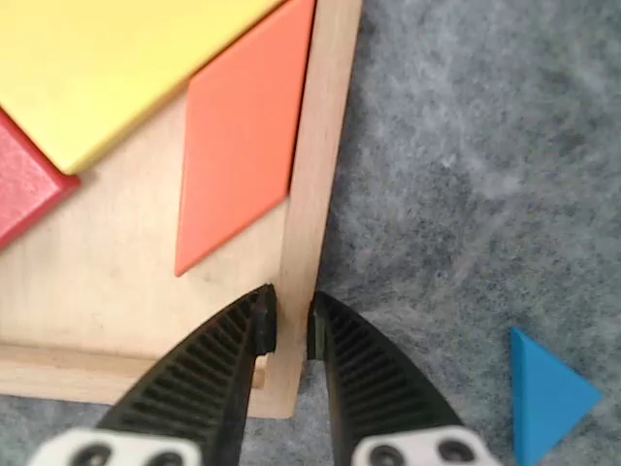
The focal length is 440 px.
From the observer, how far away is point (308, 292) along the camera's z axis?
0.382 ft

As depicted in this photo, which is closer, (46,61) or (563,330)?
(46,61)

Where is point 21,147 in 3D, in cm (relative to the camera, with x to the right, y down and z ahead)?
(-6.9, -2.0, 10.2)

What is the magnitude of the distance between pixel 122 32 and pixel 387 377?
9.4cm

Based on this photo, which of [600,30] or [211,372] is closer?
[211,372]

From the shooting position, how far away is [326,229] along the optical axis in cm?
12.0

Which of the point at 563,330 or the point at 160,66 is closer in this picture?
the point at 160,66

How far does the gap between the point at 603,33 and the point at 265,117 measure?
88 millimetres

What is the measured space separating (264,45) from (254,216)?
4.0 cm

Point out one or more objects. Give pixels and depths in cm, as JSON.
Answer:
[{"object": "cyan triangle", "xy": [546, 397], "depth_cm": 13.1}]

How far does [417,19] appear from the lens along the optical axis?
107mm

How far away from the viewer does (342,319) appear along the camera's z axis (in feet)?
0.349

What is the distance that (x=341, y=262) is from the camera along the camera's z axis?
0.402 ft

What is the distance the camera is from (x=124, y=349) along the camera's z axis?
0.407 feet

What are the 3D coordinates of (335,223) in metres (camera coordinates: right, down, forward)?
(0.004, -0.003, 0.119)

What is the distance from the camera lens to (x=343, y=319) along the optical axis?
0.348 feet

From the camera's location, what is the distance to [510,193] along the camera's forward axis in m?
0.119

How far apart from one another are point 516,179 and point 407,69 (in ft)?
0.137
